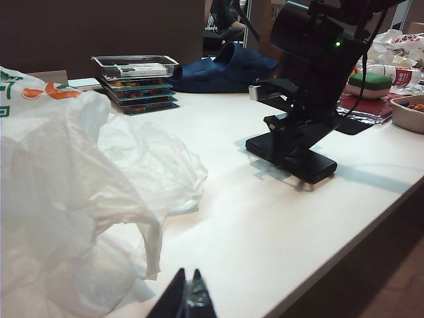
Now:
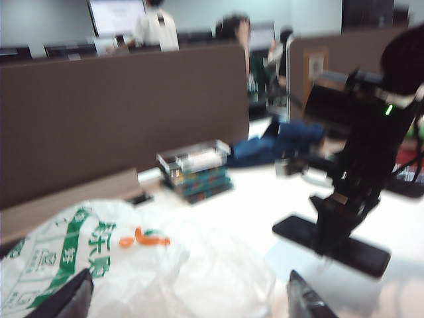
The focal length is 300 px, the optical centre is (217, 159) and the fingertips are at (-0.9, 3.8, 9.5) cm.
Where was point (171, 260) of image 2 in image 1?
[85, 101]
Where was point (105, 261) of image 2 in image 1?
[3, 111]
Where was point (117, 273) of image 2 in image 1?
[15, 119]
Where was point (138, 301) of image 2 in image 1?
[35, 138]
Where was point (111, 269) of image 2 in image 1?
[10, 118]
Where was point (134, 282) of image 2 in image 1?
[34, 122]
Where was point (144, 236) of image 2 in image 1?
[57, 89]
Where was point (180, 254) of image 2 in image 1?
[96, 98]
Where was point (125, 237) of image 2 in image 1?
[32, 88]
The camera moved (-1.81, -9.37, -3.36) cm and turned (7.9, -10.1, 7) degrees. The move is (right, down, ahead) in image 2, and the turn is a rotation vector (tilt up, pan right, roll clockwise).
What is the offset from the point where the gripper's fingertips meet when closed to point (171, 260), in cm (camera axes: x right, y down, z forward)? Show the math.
Match in image 1: (85, 101)
Lens distortion: small
With the camera's turn undone = (85, 101) rotated by (-7.9, 10.1, -7) degrees = (142, 157)
Parallax in y = 157 − 260 = -103 px
Pixels from centre = 157 − 159 = -2 px
Depth = (focal length × move down − pixels from centre × move ahead) ÷ parallax = (300 × (-9.37) − (-2) × (-3.36)) ÷ (-103) = (-2811 − 6.72) ÷ (-103) = -2817.72 ÷ (-103) = 27.4 cm
Right of the camera = (x − centre x) × depth ÷ focal length = (171 − 217) × 27.4 ÷ 300 = -4.2 cm
Down from the camera = (y − centre y) × depth ÷ focal length = (260 − 159) × 27.4 ÷ 300 = 9.2 cm
Offset = (right, down, depth) − fingertips = (-4.2, 9.2, 27.4) − (-0.9, 3.8, 9.5) = (-3.3, 5.4, 17.9) cm
Between the fingers? no
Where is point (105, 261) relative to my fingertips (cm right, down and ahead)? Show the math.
Match in image 1: (3, 111)
Lens distortion: small
With the camera's turn undone = (3, 111) rotated by (-7.9, 10.1, -7) degrees = (74, 176)
Parallax in y = 176 − 261 = -85 px
Pixels from centre = 176 − 159 = 17 px
Depth = (focal length × move down − pixels from centre × move ahead) ÷ parallax = (300 × (-9.37) − 17 × (-3.36)) ÷ (-85) = (-2811 − (-57.12)) ÷ (-85) = -2753.88 ÷ (-85) = 32.4 cm
Right of the camera ≈ -12.0 cm
Down from the camera ≈ 10.9 cm
Offset = (right, down, depth) − fingertips = (-12.0, 10.9, 32.4) − (-0.9, 3.8, 9.5) = (-11.1, 7.1, 22.9) cm
Between the fingers? no
